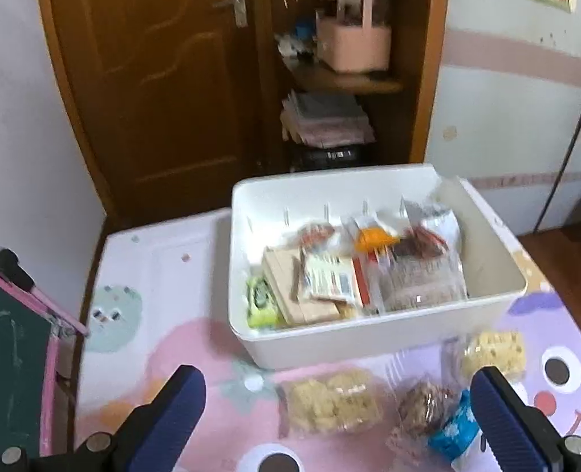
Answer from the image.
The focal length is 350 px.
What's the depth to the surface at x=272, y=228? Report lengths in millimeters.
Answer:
Somewhere near 521 mm.
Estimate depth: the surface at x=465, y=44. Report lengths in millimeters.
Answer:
It's roughly 777 mm from the lens.
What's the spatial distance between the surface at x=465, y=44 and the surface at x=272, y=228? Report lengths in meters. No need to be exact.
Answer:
Roughly 0.77 m in a straight line.
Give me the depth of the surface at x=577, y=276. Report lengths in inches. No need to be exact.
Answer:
About 48 in from the camera.
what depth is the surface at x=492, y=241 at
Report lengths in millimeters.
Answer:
Looks like 377 mm.
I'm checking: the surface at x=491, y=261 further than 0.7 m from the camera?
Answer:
no
